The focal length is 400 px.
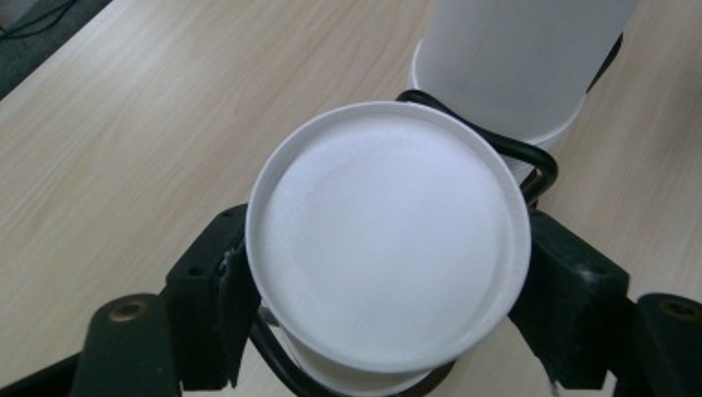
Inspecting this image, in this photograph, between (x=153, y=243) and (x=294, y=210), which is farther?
(x=153, y=243)

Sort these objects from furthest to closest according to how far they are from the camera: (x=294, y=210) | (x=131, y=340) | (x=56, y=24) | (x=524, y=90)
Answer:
(x=56, y=24)
(x=524, y=90)
(x=294, y=210)
(x=131, y=340)

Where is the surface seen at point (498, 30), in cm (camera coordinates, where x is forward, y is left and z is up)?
(12.3, -4.5, 5.1)

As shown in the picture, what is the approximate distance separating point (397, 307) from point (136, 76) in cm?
33.3

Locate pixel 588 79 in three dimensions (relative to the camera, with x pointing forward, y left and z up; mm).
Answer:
(146, -86, 43)

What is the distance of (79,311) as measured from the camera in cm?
25.3

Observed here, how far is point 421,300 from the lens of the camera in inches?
2.95

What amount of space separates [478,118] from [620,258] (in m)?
0.17

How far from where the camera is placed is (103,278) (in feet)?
0.85

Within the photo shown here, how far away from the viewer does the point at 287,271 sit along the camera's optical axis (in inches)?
3.04

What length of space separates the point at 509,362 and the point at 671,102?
226 mm

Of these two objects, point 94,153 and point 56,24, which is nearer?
point 94,153

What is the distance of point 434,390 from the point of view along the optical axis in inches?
8.99

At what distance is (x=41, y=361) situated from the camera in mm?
242

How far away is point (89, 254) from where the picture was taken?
0.27 m

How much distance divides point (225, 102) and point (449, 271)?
0.28 metres

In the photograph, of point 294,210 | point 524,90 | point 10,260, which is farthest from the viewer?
point 10,260

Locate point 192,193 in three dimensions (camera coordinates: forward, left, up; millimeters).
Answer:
(281, 114, 3)

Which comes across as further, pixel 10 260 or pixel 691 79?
pixel 691 79

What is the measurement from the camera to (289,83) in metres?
0.31

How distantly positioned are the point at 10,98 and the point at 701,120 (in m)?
0.53

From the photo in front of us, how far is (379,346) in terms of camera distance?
0.237 feet

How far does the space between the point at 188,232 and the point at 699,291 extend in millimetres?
325
